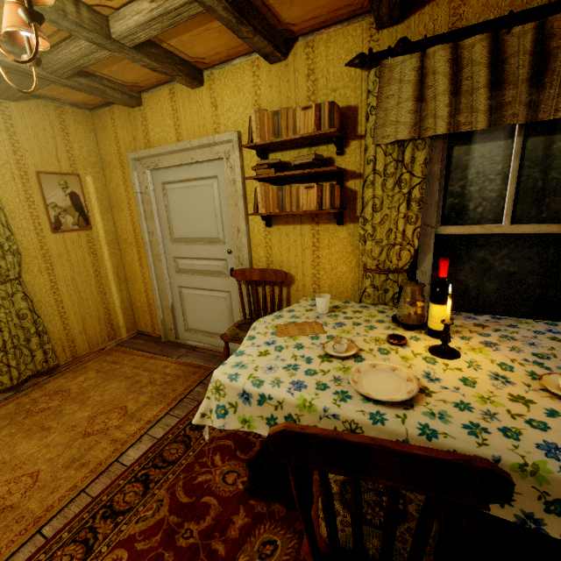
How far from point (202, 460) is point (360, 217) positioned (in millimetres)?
2099

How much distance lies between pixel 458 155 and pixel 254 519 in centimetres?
263

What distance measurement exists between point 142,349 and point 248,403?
2.80m

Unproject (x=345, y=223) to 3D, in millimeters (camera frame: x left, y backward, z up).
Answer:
(-547, -2350, 481)

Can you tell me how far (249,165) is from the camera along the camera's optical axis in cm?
261

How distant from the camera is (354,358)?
4.92ft

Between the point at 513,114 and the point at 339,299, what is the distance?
5.44ft

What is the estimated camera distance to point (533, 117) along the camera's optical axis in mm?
1555

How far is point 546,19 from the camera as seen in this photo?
56.4 inches

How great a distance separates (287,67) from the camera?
2.24 m

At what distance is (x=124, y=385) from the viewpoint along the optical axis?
286cm

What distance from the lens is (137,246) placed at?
3605 millimetres

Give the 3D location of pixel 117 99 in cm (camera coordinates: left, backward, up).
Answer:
(163, -279, 180)

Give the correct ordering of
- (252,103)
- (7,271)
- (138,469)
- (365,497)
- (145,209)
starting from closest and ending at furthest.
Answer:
(365,497)
(138,469)
(252,103)
(7,271)
(145,209)

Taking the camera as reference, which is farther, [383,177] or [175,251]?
[175,251]

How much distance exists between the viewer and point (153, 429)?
7.48 feet

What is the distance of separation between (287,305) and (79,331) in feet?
8.50

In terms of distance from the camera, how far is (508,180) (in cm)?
186

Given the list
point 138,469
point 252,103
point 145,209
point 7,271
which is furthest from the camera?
point 145,209

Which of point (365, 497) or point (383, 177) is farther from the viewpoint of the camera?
point (383, 177)

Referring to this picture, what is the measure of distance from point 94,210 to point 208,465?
125 inches

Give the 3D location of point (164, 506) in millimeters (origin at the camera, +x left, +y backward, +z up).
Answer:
(690, -1667, -1341)
